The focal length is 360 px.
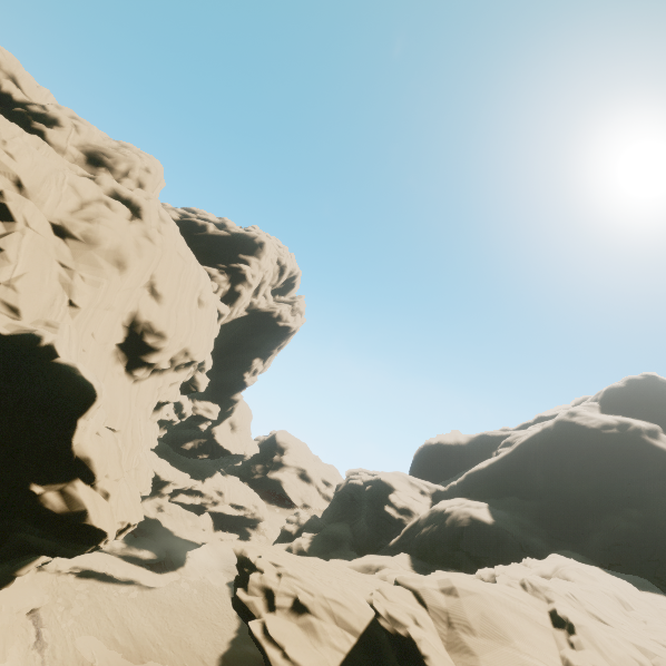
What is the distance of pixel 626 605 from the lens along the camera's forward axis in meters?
20.5

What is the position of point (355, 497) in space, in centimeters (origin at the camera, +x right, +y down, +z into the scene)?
(368, 2683, 5904)

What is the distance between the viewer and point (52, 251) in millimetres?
18781

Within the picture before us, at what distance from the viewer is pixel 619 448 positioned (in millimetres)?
41364

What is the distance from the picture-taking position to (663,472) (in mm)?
39718

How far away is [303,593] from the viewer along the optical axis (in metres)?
17.9

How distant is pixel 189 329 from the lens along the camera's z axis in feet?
89.2

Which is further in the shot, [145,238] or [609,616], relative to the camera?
[145,238]

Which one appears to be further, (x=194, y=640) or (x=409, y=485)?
(x=409, y=485)

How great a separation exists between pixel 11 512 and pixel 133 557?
3743cm

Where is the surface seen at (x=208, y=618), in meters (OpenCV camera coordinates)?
(-12.87, 29.48, 37.44)

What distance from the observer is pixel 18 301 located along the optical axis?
48.6 ft

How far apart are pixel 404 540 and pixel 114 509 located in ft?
121

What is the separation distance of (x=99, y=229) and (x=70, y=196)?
3.87 metres

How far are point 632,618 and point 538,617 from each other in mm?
8402

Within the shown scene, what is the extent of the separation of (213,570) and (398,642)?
136 ft

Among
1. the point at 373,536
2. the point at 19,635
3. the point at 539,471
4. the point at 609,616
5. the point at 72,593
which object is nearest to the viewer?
the point at 609,616

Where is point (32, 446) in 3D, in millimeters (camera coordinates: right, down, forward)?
(-10638, 3986, 12637)

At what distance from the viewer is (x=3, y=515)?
11610mm

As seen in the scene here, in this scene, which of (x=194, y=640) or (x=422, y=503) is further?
(x=422, y=503)

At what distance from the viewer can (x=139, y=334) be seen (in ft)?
77.4

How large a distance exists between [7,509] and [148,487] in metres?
16.5

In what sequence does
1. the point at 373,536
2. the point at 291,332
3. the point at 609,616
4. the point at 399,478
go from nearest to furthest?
1. the point at 609,616
2. the point at 373,536
3. the point at 399,478
4. the point at 291,332
